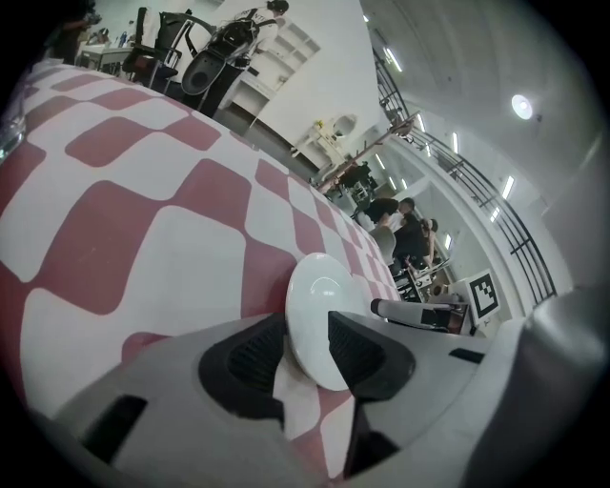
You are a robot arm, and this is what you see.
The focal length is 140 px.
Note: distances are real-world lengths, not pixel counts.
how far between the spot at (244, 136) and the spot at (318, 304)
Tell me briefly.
Estimated: 250 centimetres.

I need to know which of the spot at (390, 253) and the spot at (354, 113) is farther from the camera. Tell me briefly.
The spot at (354, 113).

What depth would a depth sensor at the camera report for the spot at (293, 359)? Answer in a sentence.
It's roughly 11 centimetres from the lens.

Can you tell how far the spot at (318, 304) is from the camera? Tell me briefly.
13 centimetres or so.

